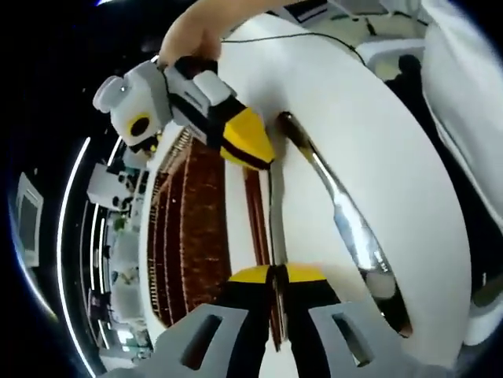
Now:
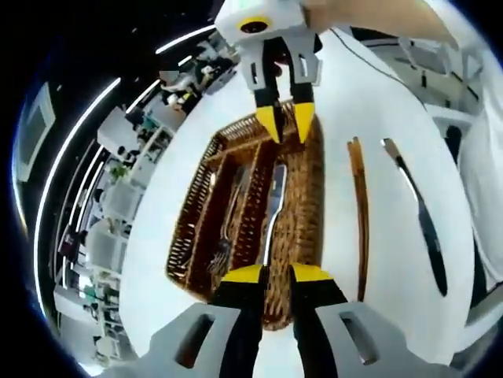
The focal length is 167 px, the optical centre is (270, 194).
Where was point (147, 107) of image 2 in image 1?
[125, 154]
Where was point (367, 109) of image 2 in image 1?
[268, 87]
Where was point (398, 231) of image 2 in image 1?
[307, 251]
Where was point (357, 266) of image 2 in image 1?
hidden
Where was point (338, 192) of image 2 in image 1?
[237, 210]
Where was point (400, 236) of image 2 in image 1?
[310, 258]
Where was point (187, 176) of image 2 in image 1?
hidden
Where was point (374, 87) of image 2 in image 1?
[280, 56]
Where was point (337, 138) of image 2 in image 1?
hidden
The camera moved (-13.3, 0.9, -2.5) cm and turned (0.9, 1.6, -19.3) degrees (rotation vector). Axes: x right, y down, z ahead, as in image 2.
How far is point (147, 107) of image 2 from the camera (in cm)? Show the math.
In image 1: (125, 154)
Lens distortion: too large to triangulate
Estimated depth ≈ 259.2 cm
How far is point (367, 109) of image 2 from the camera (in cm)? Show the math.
In image 1: (268, 87)
Lens distortion: too large to triangulate
Estimated depth ≈ 23.4 cm
